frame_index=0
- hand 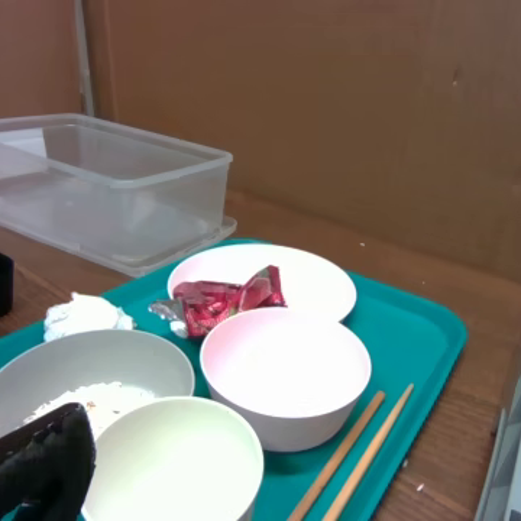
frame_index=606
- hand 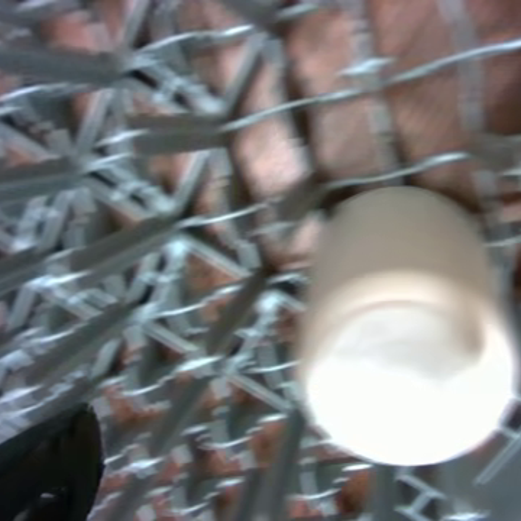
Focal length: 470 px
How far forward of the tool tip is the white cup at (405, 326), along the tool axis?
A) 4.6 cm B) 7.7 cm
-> A)
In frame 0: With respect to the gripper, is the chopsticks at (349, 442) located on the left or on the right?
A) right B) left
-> A)
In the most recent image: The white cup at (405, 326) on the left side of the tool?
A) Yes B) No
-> B)
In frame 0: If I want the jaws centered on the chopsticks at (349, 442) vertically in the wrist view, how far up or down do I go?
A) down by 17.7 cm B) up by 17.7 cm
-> A)
